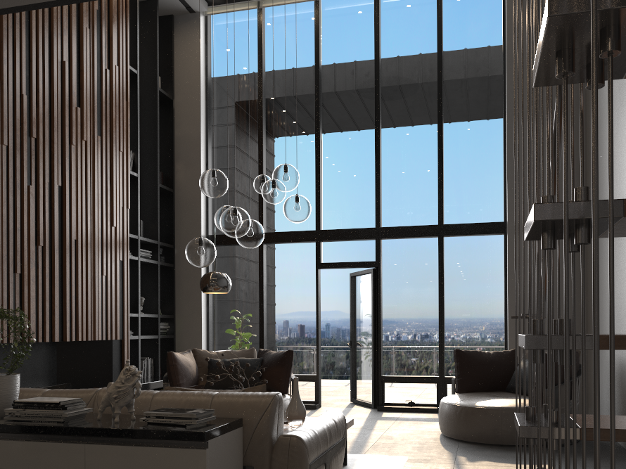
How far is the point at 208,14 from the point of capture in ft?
31.8

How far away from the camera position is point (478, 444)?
222 inches

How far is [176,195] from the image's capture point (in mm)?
9295

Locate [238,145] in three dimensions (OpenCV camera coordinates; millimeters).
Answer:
(-1093, -1295, 9443)

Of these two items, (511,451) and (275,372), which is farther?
(275,372)

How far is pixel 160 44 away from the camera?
9.66 metres

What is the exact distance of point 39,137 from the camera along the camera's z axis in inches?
249

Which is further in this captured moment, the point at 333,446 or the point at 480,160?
the point at 480,160

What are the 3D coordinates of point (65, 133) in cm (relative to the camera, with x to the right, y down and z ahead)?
(-257, -102, 672)

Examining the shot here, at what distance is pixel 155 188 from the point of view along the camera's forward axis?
886cm

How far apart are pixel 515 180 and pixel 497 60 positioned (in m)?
6.84

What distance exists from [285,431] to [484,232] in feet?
15.5

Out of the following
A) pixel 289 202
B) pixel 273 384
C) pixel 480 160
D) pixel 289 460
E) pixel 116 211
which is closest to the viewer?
pixel 289 460

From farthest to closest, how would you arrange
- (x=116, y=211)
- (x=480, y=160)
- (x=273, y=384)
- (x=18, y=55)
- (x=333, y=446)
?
(x=480, y=160), (x=116, y=211), (x=273, y=384), (x=18, y=55), (x=333, y=446)

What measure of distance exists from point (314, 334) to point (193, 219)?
2.43 meters

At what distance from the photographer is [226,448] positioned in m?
2.65

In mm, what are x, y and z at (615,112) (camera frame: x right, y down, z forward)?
(2954, -1180, 6166)

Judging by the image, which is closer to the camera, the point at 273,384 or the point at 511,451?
the point at 511,451

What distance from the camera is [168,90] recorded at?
953 cm

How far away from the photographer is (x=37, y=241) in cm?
618

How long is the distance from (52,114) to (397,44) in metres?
4.73

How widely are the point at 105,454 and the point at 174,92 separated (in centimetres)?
766

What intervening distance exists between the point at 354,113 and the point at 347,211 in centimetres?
139
